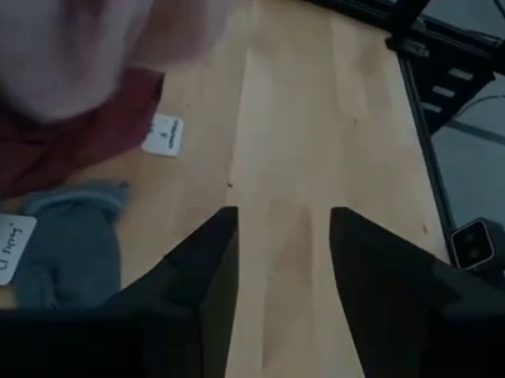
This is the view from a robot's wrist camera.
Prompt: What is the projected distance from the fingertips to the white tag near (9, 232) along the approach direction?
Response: 15.2cm

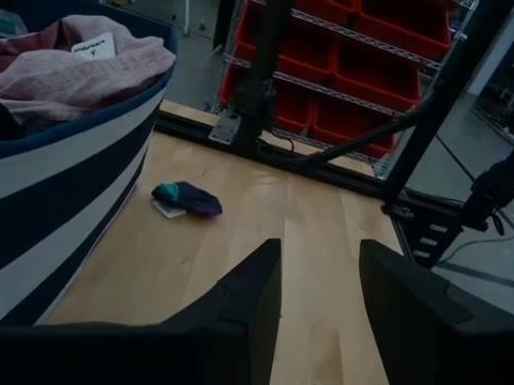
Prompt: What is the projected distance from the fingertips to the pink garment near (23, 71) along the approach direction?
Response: 20.5cm

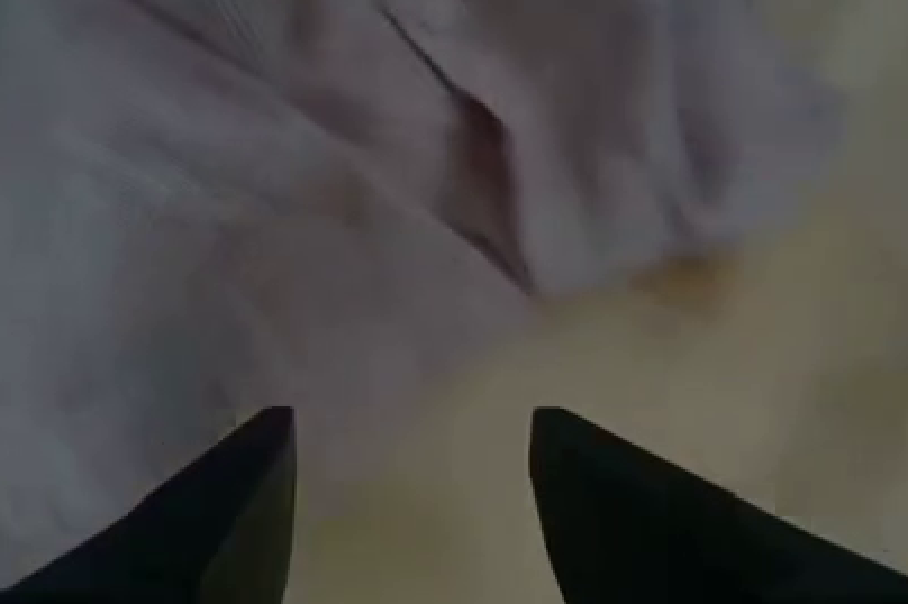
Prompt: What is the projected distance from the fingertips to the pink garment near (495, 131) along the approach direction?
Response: 18.4cm

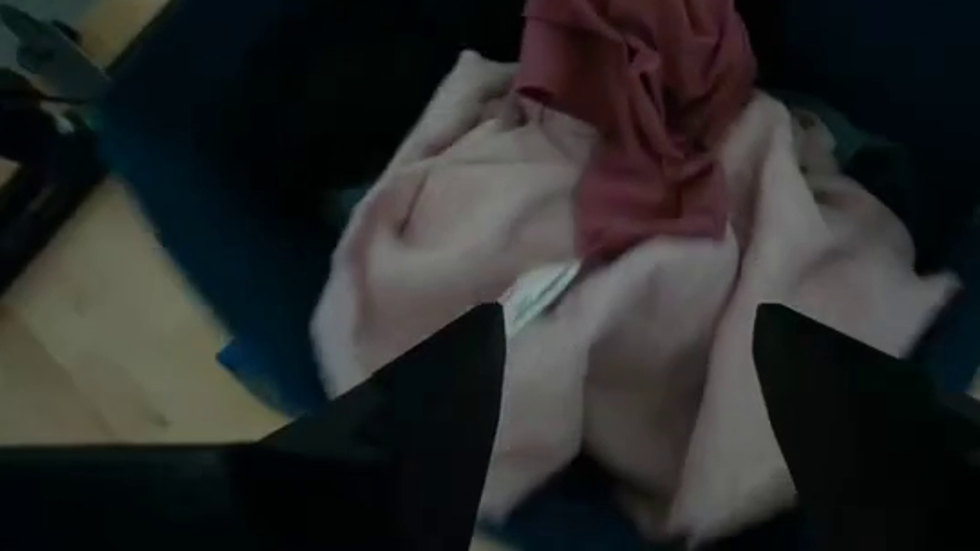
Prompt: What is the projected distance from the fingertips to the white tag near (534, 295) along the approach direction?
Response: 10.7cm

